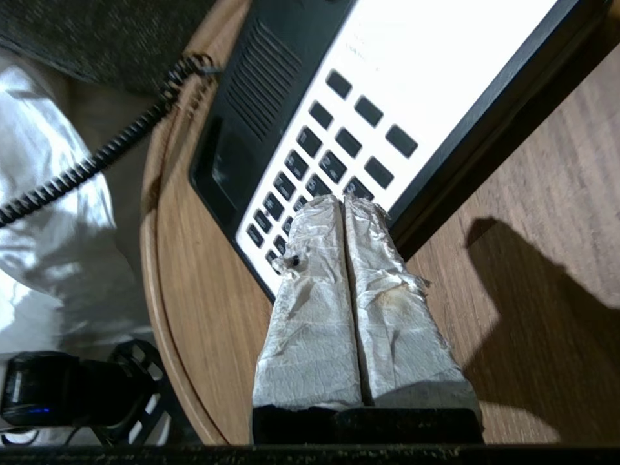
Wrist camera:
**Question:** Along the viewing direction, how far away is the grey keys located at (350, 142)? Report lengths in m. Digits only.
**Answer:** 0.197

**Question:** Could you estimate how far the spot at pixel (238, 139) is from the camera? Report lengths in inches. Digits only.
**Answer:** 10.3

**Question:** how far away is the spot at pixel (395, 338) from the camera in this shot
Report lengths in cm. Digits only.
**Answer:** 7.8

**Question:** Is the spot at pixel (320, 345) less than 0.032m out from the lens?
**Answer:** no

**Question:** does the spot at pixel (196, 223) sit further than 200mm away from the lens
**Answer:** yes

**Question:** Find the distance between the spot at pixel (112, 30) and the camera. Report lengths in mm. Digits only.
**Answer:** 455

